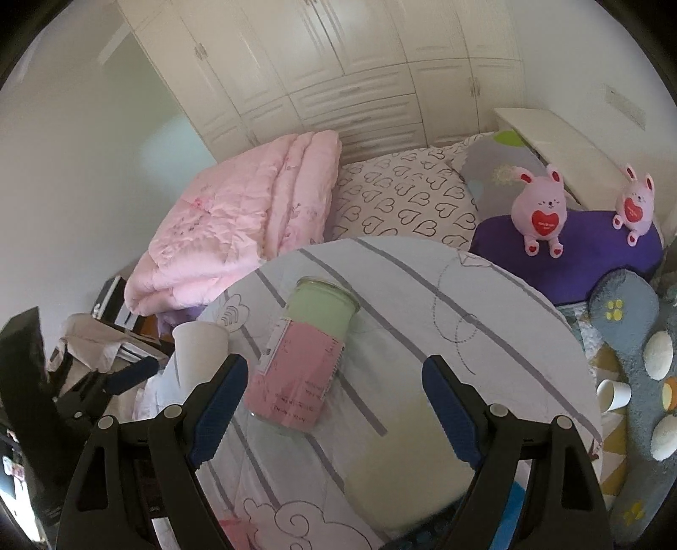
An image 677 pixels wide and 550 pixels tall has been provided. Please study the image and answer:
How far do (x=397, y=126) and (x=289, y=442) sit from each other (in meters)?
1.810

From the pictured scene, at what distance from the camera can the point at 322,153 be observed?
108.8 cm

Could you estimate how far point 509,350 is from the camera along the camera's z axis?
0.628 ft

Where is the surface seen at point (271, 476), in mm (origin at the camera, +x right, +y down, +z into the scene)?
(-60, 180, 200)

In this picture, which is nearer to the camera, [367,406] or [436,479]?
[436,479]

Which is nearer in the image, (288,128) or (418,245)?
(418,245)

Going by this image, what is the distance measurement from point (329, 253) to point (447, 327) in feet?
0.585

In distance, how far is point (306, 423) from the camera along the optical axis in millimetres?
194

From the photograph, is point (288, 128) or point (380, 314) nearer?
point (380, 314)

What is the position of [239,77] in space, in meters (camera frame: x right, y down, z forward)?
(-0.625, -1.418, 1.220)

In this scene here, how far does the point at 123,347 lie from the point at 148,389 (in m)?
0.176

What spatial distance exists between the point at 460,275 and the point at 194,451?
0.271 metres

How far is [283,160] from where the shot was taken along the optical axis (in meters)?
1.069

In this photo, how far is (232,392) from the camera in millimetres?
95

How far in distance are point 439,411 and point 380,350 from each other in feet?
0.500

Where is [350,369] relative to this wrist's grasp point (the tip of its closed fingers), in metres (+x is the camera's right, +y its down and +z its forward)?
(0.015, 0.040, 0.113)

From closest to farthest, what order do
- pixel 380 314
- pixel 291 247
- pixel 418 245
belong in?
pixel 380 314, pixel 418 245, pixel 291 247

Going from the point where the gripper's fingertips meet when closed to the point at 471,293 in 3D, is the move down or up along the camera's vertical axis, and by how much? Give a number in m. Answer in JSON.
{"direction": "up", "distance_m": 0.033}

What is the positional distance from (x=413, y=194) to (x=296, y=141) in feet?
2.211

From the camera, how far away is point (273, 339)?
0.711 ft

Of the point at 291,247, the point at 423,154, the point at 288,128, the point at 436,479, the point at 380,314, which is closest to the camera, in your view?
the point at 436,479

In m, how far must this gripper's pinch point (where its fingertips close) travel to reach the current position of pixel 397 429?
0.071

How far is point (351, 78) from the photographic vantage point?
47.99 inches

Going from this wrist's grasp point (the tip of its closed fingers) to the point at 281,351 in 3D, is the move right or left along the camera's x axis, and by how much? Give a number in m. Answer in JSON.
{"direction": "left", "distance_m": 0.044}

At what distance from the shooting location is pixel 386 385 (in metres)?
0.222

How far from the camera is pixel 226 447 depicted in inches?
9.12

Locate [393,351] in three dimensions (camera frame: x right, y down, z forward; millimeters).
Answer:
(57, 58, 237)
